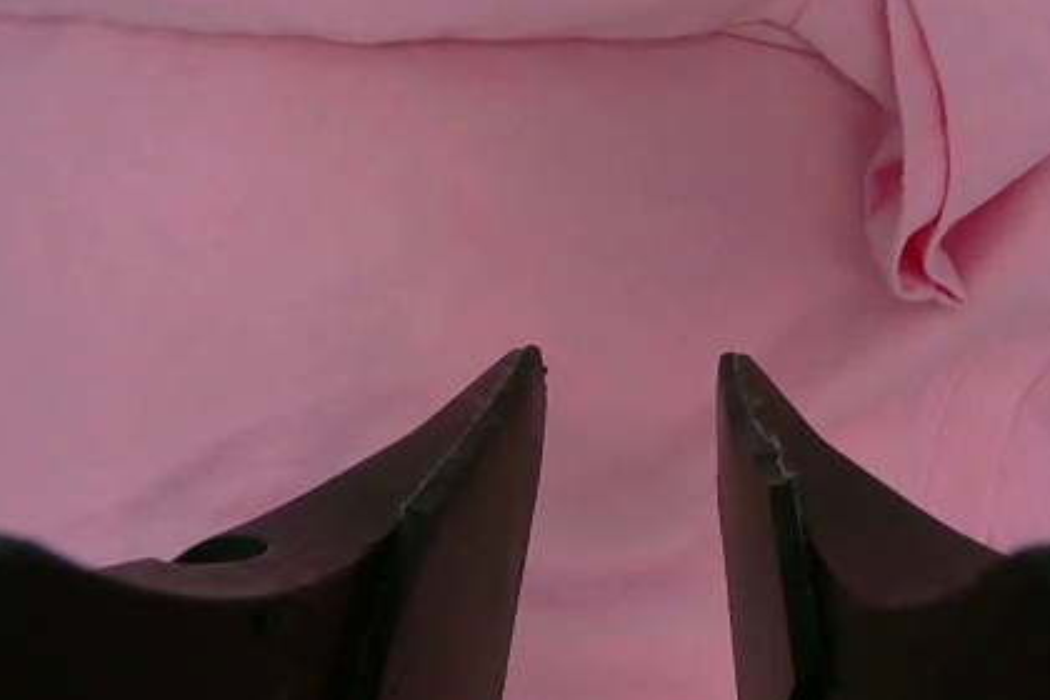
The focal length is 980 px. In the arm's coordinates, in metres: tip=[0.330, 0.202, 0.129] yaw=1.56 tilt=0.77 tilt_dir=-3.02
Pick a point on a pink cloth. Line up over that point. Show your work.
Pink cloth: at (293, 93)
Spot straight below the gripper: (696, 279)
Offset right in the image ~ -0.110 m
Offset up in the image ~ 0.048 m
Image right, in the arm's axes = (cos(yaw), sin(yaw)) = (cos(1.56), sin(1.56)) = (0.011, 1.000)
Image up, in the arm's axes = (-sin(yaw), cos(yaw)) = (-1.000, 0.011)
Move = offset right * image right + offset up * image up = -0.110 * (0.011, 1.000) + 0.048 * (-1.000, 0.011) = (-0.049, -0.109) m
New position = tip + move = (0.330, 0.202) + (-0.049, -0.109) = (0.281, 0.093) m
Length of the move = sqrt((-0.049)**2 + (-0.109)**2) = 0.120 m
Lined up before the move (within 0.02 m)? 0.120 >= 0.02, so no
